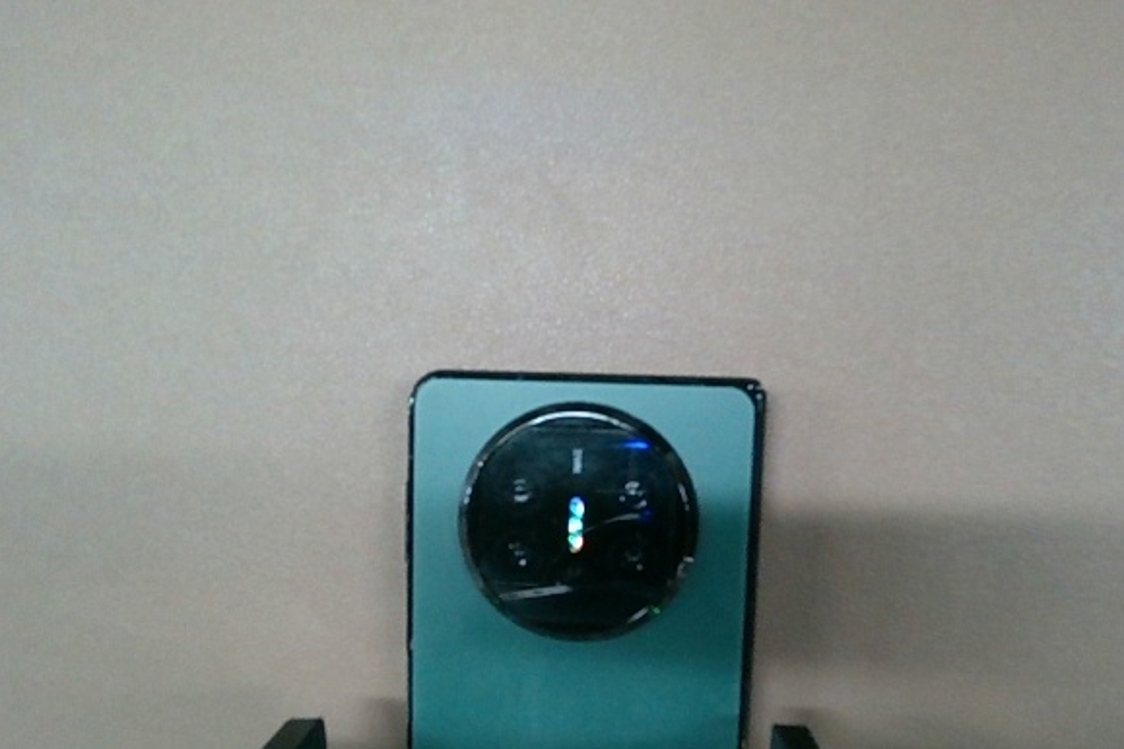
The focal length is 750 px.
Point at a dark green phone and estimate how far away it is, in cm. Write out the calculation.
Location: (583, 662)
Edges: (409, 650), (750, 658)
Size in the image = √((750 - 409)² + (658 - 650)²) = 341 px
Physical size ≈ 7.0 cm
Depth = focal length · physical size / size in the image = 750 · 7.0 / 341 = 15.4 cm
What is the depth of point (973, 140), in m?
0.150
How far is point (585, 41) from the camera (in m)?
0.155
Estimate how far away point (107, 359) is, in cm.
16.8
